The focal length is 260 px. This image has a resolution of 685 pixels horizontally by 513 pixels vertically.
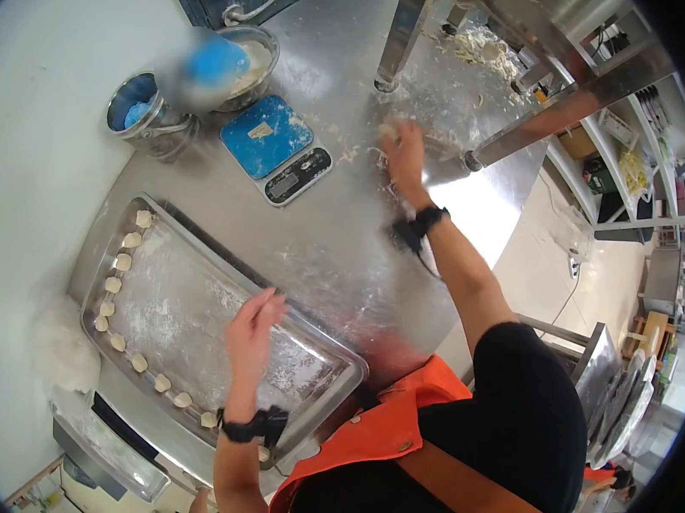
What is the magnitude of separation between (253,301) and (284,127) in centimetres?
31.2

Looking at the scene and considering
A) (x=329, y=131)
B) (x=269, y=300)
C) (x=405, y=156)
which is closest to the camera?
(x=269, y=300)

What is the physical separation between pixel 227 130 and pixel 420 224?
1.283 ft

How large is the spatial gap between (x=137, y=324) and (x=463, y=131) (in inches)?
32.84

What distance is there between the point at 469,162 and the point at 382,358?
1.456ft

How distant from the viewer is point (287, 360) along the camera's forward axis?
1.544 ft

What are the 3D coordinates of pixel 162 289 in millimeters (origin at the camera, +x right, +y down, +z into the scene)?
(-363, 69, 442)

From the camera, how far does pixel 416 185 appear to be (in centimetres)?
42.5

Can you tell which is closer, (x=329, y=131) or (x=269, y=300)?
(x=269, y=300)

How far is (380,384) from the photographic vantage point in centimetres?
49.2

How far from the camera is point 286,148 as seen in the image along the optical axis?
17.16 inches

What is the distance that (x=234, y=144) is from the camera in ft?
1.387

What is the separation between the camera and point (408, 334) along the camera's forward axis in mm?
497

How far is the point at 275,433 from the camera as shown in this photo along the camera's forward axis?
1.012 feet

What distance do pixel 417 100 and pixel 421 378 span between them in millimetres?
572

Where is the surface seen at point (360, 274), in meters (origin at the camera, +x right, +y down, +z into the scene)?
(0.033, 0.033, 0.489)

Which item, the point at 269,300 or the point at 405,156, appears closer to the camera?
the point at 269,300

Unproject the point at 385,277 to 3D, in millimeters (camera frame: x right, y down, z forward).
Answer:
(80, 40, 493)

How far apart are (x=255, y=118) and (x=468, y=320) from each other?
0.489 metres

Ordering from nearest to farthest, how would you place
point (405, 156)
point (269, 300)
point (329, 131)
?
point (269, 300), point (405, 156), point (329, 131)

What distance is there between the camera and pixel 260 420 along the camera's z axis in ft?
0.954

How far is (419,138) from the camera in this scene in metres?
0.424

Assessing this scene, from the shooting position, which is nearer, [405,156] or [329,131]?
[405,156]
